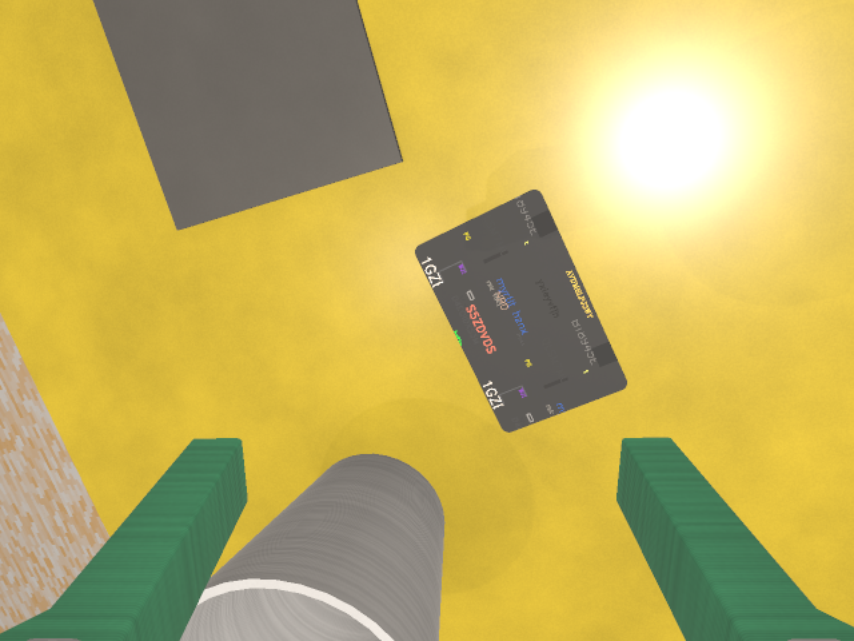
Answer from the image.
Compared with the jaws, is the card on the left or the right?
right
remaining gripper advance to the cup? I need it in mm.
56
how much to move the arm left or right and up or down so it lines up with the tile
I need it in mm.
70 left, 71 up
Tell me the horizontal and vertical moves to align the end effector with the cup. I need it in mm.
28 left, 63 down
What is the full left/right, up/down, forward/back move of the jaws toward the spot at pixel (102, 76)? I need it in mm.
133 left, 80 up, 169 forward
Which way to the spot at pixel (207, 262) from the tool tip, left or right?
left
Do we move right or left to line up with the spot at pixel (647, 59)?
right
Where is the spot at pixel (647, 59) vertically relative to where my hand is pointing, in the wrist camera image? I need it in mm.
83 up
